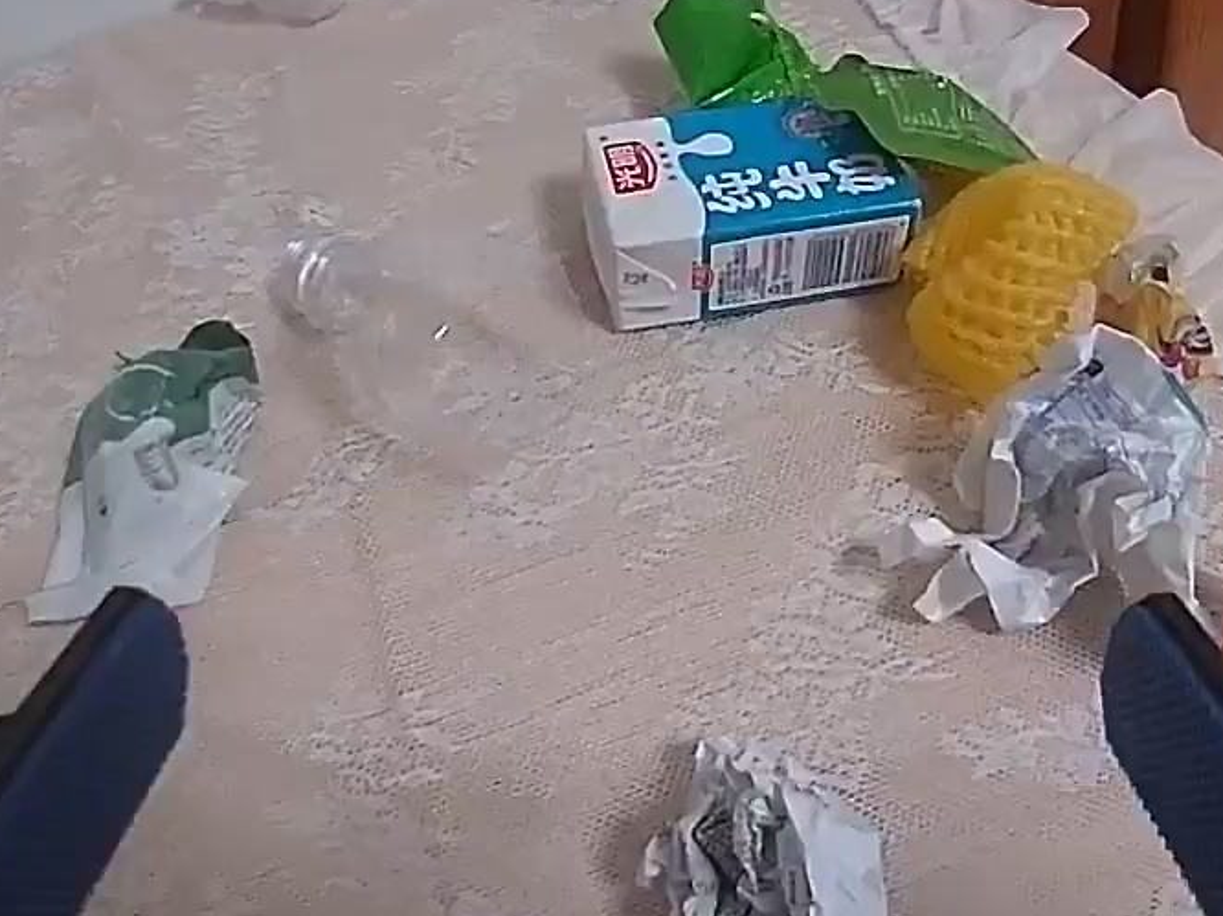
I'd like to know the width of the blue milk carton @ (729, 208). 7.3 centimeters
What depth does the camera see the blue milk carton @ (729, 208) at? 36.7 centimeters
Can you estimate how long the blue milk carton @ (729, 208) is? 11.0 centimeters
